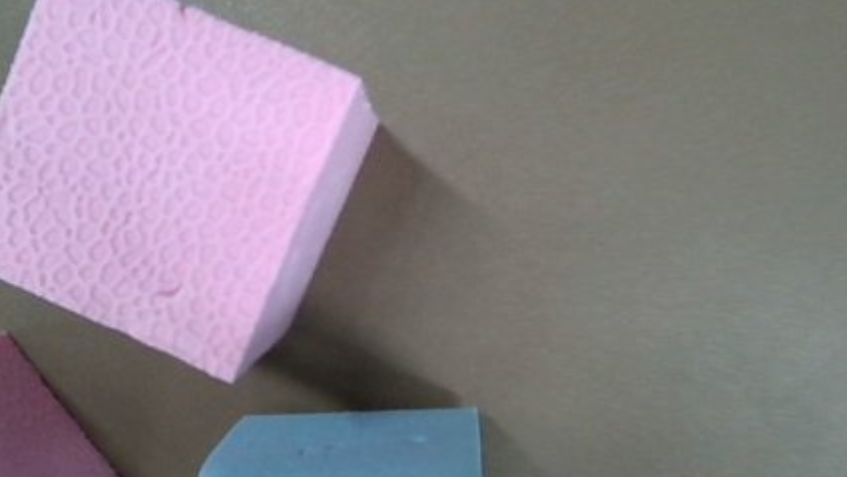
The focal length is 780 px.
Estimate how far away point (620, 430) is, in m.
0.20
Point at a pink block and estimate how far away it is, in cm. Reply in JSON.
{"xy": [166, 168], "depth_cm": 14.0}
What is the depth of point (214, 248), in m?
0.14
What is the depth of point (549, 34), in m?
0.19
